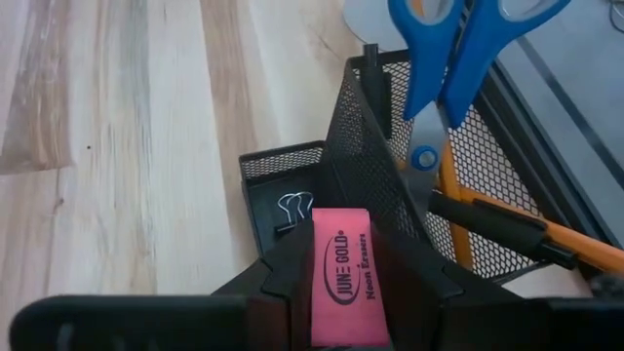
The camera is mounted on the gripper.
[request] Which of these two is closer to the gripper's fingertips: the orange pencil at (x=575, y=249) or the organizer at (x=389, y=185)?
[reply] organizer
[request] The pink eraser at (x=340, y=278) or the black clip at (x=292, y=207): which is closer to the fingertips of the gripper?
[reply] pink eraser
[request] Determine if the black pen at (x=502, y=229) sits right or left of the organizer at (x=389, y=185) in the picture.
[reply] right
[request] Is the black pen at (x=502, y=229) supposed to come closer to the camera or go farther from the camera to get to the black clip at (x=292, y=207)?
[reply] farther
